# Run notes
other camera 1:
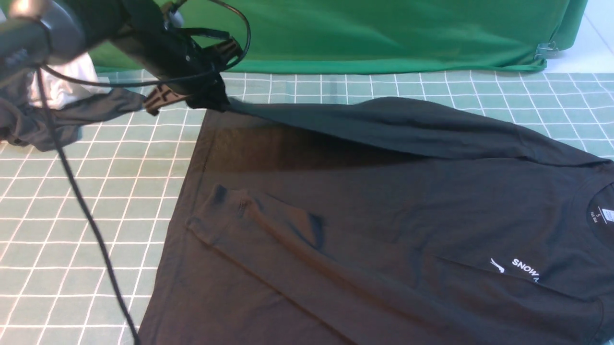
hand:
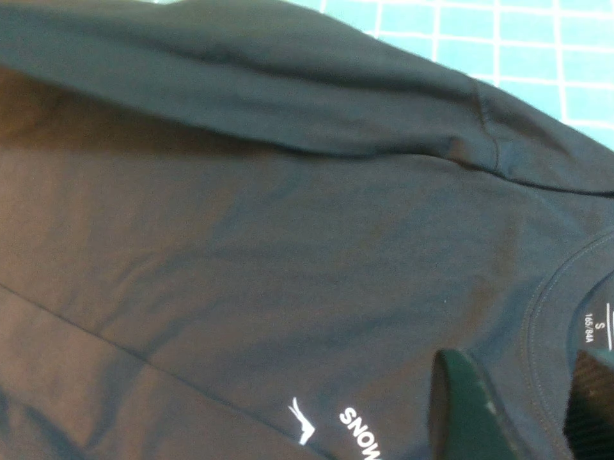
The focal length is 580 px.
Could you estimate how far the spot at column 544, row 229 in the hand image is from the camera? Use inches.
15.0 in
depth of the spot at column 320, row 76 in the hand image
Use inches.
17.9 in
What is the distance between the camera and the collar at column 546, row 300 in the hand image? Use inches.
13.9 in
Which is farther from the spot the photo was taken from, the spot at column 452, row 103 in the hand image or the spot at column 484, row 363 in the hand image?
The spot at column 452, row 103 in the hand image
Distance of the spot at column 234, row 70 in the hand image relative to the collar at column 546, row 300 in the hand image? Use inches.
11.3 in
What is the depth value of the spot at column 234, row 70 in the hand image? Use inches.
18.2 in
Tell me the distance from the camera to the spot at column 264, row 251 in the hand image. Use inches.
15.0 in
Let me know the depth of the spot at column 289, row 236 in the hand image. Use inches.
15.2 in
